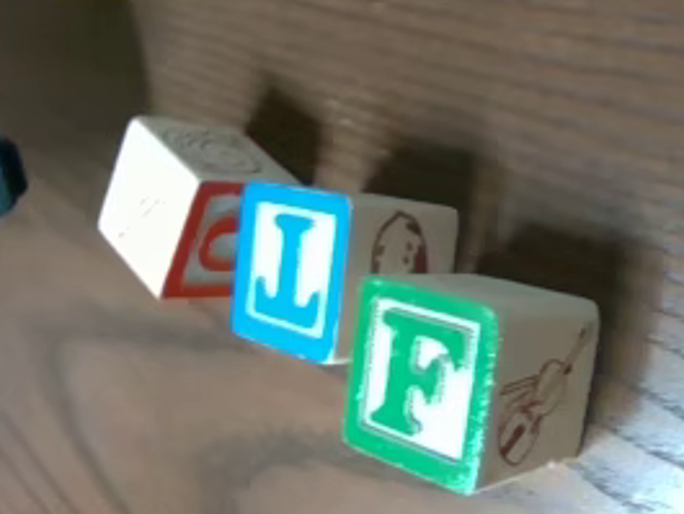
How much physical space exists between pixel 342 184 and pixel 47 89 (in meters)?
0.144

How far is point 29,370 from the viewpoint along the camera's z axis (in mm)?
303

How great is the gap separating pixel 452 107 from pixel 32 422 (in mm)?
202

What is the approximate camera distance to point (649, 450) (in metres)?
0.134

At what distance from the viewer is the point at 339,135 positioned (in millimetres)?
192

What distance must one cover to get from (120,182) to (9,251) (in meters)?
0.133

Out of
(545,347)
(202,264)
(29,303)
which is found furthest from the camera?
(29,303)

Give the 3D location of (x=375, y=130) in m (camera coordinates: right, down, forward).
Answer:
(0.008, -0.027, 0.184)

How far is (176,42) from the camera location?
239mm

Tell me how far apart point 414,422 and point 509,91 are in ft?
0.216

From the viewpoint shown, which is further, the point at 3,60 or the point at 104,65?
the point at 3,60

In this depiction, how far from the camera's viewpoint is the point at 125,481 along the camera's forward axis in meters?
0.259

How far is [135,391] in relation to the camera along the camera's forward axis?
0.254m

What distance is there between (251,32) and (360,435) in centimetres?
11.5

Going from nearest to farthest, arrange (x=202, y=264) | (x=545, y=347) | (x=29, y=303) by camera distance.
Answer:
(x=545, y=347)
(x=202, y=264)
(x=29, y=303)

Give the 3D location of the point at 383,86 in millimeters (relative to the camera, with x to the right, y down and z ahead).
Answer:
(10, -36, 182)

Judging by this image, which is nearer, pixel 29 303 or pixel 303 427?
pixel 303 427

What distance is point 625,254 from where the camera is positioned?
13.8cm

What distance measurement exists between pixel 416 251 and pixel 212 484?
103 mm

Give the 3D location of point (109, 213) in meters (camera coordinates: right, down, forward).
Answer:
(-0.051, -0.010, 0.203)

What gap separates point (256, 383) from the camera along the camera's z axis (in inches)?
8.36

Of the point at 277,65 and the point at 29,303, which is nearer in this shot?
the point at 277,65

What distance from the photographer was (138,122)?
0.641 ft
